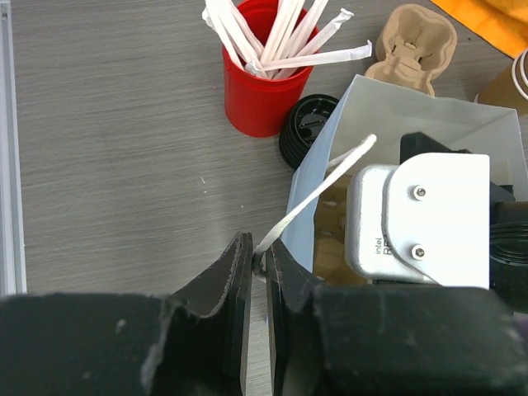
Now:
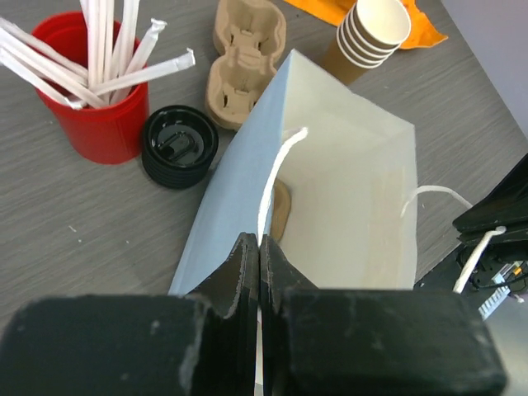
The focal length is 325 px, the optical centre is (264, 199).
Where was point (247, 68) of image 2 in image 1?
[402, 79]
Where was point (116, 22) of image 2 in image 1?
[304, 9]
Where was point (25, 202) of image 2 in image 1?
[175, 146]
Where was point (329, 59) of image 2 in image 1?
[494, 89]
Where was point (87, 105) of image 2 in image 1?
[254, 74]
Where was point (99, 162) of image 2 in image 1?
[241, 130]
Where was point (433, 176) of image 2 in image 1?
out of view
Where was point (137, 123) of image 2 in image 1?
[288, 103]
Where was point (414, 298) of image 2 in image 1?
on the gripper
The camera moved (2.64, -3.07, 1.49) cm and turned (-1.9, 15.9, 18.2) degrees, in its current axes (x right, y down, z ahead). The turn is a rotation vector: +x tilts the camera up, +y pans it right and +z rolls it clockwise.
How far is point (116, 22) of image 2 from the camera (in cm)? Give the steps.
Match in image 1: (304, 9)
Lens distortion: small
With the camera's turn undone = (304, 9) rotated by (1.9, -15.9, -18.2) degrees = (148, 0)
Shift in x = 148 − 116 = 32 px
Pixels from centre = 148 − 264 = -116 px
Depth = (focal length × move right − pixels from centre × move ahead) / shift = (325 × 2.64 − (-116) × 1.49) / 32 = (858 − (-172.84)) / 32 = 1030.84 / 32 = 32.2 cm
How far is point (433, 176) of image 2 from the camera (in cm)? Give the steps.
Match in image 1: out of view, so can't triangulate
Depth by eye ≈ 60.1 cm
